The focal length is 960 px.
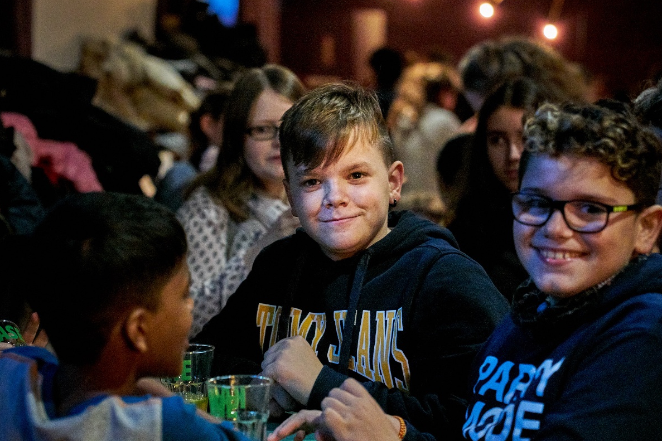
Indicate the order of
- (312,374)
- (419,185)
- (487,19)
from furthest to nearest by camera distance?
1. (487,19)
2. (419,185)
3. (312,374)

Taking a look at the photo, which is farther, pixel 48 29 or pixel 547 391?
pixel 48 29

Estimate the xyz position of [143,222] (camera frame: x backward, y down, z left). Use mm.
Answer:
(-1581, 3, 308)

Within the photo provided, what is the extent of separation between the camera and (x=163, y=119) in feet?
22.2

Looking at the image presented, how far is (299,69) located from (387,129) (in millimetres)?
11700

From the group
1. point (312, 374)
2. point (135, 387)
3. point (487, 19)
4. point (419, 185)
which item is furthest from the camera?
point (487, 19)

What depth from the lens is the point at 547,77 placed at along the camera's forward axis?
4.07 m

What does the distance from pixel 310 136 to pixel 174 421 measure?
3.19 feet

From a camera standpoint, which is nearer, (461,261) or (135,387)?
(135,387)

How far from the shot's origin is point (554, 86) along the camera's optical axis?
392 cm

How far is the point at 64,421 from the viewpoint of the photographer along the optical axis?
1513 mm

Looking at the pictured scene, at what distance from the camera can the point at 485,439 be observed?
1814mm

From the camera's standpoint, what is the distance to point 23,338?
2.25 metres

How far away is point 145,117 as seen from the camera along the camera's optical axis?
6801 millimetres

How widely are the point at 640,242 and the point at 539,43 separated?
122 inches

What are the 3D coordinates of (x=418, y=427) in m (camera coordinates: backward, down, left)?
(-2.06, 0.44, -0.19)

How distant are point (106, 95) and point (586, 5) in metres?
8.91

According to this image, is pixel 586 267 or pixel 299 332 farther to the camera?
pixel 299 332

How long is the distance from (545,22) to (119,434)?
13091 millimetres

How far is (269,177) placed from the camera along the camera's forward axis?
3707 millimetres

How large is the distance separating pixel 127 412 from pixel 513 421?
697 mm

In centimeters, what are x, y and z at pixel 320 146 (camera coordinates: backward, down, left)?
(-231, -18, 3)

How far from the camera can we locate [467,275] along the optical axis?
7.38ft
